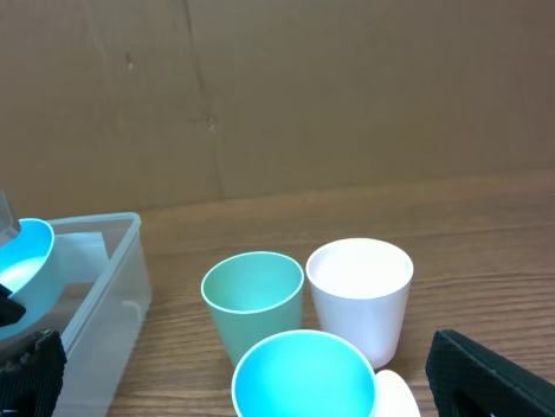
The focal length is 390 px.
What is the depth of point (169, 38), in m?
0.54
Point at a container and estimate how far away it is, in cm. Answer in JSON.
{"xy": [97, 312], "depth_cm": 28.0}
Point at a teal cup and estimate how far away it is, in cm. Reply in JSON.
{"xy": [252, 283], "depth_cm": 33.1}
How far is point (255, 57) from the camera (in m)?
0.54
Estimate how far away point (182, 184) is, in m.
0.63
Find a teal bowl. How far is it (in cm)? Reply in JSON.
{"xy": [303, 385], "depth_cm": 24.2}
